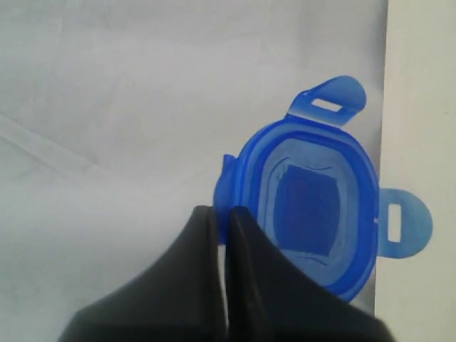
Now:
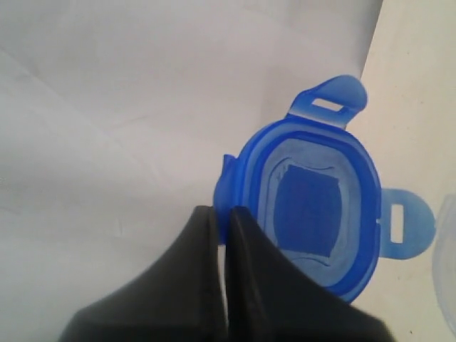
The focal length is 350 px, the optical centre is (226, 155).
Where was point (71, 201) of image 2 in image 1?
[143, 267]
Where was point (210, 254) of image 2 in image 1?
on the gripper
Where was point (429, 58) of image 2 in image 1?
[443, 72]
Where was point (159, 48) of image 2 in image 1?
[194, 117]
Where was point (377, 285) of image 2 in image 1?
[450, 298]
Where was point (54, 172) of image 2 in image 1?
[125, 244]
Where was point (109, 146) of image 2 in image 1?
[167, 211]
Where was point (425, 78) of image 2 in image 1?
[444, 90]
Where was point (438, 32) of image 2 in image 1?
[445, 47]
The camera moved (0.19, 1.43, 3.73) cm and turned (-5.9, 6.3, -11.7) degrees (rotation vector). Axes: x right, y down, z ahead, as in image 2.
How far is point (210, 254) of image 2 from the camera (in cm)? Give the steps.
Match in image 1: it moves with the camera, so can't triangulate
Depth by eye ≈ 8.4 cm
